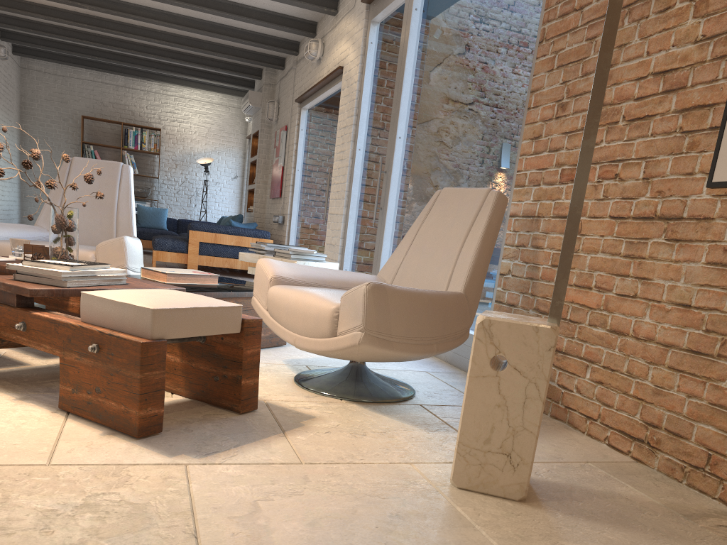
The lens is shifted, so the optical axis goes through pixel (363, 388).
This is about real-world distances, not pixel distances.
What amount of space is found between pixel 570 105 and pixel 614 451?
1.56 metres

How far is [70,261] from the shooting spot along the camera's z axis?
243cm

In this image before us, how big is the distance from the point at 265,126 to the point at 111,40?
94.2 inches

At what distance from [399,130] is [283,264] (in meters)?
2.35

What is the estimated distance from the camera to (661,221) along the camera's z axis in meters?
2.26

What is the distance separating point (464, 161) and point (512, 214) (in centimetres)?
89

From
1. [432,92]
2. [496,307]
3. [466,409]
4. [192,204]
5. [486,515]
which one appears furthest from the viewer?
[192,204]

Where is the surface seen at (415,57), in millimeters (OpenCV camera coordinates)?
(394, -2493, 4674)

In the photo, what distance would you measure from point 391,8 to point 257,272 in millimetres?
3423

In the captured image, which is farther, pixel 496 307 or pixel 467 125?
pixel 467 125

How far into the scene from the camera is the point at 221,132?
1190 centimetres

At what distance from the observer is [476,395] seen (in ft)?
5.81

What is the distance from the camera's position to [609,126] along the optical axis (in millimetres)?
2531

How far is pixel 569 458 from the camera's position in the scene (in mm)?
2269

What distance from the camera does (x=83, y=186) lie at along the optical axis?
4228 mm

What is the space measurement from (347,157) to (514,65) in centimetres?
269

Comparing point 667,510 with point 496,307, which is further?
point 496,307

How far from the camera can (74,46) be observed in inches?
373

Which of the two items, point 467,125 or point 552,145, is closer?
point 552,145

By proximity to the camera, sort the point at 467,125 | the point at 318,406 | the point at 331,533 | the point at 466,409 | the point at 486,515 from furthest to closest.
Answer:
the point at 467,125 → the point at 318,406 → the point at 466,409 → the point at 486,515 → the point at 331,533

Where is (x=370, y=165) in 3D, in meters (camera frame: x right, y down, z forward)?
(0.06, -1.99, 5.55)

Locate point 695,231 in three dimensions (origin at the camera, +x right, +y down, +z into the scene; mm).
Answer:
(1134, -534, 2115)

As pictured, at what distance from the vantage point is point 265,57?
8739 mm
